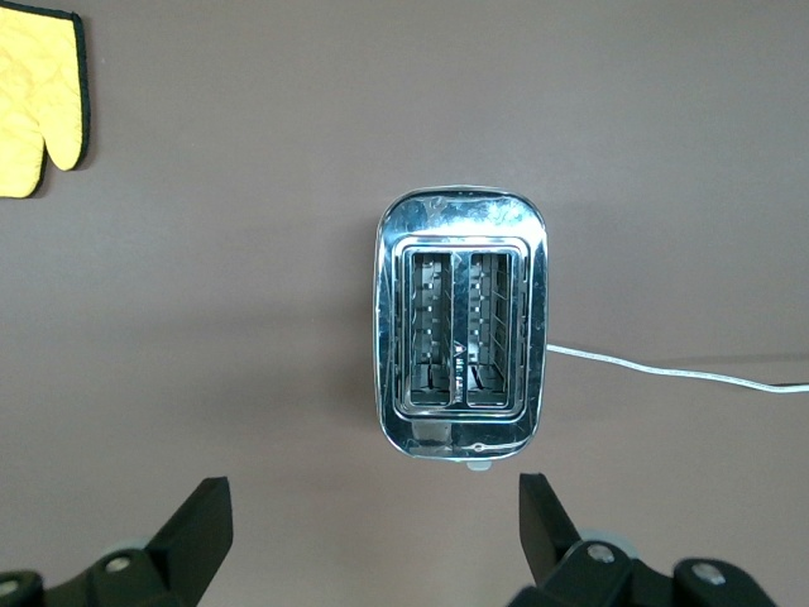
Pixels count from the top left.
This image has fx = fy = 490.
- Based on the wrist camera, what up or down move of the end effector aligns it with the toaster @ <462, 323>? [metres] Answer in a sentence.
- Seen from the wrist camera, the toaster @ <462, 323> sits off the gripper axis vertically, at 0.012 m up.
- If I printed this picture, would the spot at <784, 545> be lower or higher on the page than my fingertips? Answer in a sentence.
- In the picture, the spot at <784, 545> appears lower than the fingertips.
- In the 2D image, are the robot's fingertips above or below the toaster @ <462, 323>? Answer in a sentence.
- In the 2D image, the robot's fingertips are below the toaster @ <462, 323>.
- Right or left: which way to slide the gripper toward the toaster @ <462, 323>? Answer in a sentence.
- With the gripper as reference, the toaster @ <462, 323> sits to the right.
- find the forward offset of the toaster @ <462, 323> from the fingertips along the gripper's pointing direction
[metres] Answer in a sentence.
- Moving straight along its axis, the tool tip reaches the level of the toaster @ <462, 323> after 0.277 m.
